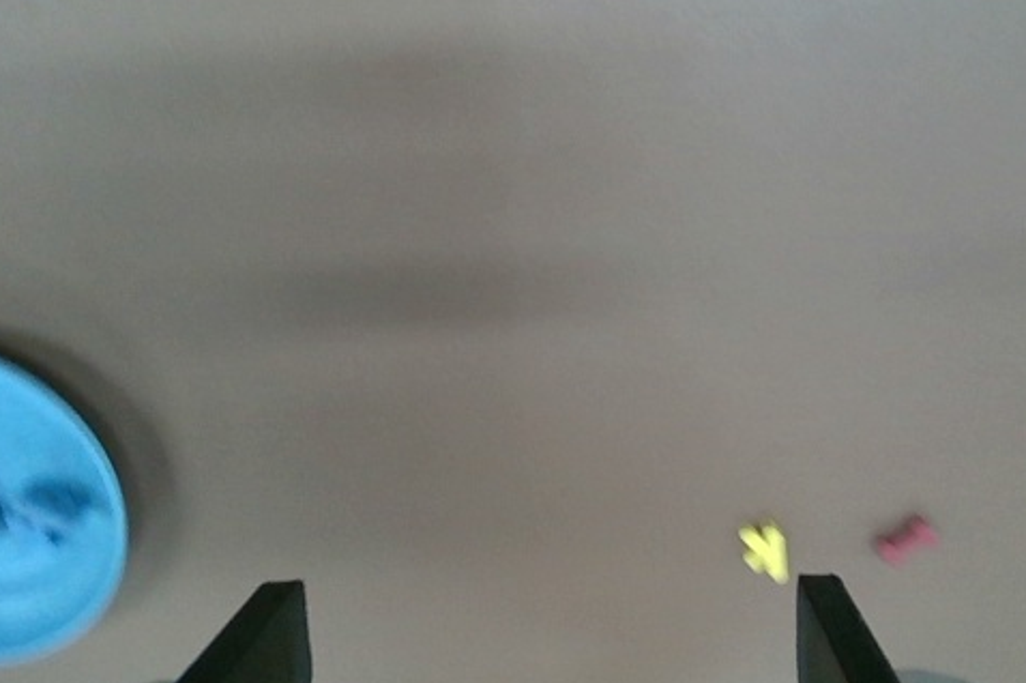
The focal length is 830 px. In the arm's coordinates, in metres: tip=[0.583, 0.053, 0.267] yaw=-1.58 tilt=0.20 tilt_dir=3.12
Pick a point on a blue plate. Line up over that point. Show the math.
Blue plate: at (18, 490)
Where the gripper would land: (581, 238)
Offset right in the image: about -0.313 m
Offset up in the image: about -0.137 m
Image right, in the arm's axes = (cos(yaw), sin(yaw)) = (cos(-1.58), sin(-1.58)) = (-0.009, -1.000)
Image up, in the arm's axes = (-sin(yaw), cos(yaw)) = (1.000, -0.009)
Move = offset right * image right + offset up * image up = -0.313 * (-0.009, -1.000) + (-0.137) * (1.000, -0.009) = (-0.134, 0.314) m
Target = tip + move = (0.583, 0.053) + (-0.134, 0.314) = (0.449, 0.367) m
Length of the move = sqrt((-0.134)^2 + 0.314^2) = 0.341 m
Already lined up (within 0.02 m)? 0.341 >= 0.02, so no
